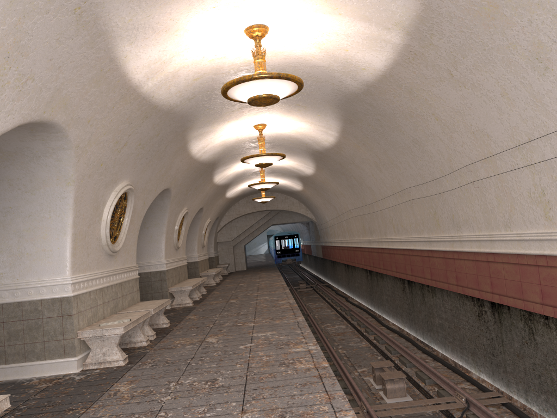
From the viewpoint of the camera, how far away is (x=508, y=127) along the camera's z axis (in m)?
5.25

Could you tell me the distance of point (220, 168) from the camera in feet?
46.5

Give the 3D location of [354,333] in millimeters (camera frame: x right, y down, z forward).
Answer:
(1949, 3206, 12389)

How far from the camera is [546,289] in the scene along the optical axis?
529 centimetres

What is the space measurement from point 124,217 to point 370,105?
181 inches

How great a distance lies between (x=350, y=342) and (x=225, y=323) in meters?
3.83

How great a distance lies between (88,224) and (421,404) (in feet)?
17.1

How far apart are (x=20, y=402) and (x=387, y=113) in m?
6.24

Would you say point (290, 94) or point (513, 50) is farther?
point (290, 94)

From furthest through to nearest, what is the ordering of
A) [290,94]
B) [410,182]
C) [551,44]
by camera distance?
[410,182]
[290,94]
[551,44]

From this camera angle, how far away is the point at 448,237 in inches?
311

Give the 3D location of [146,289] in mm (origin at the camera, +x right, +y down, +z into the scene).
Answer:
(-3334, 2042, 12193)

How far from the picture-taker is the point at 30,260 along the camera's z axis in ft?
20.6

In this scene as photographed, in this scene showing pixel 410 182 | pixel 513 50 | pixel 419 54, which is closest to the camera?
pixel 513 50

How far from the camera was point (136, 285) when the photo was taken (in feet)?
30.8

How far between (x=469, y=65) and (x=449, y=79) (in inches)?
20.0

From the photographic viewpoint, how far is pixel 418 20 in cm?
497

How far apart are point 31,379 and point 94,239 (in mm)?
2049

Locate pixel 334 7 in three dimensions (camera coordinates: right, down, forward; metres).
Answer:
(0.62, -2.21, 5.29)

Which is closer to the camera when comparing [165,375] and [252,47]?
[165,375]

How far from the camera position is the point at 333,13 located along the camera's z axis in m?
5.44

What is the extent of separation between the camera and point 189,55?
6.09m

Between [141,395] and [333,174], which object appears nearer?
[141,395]
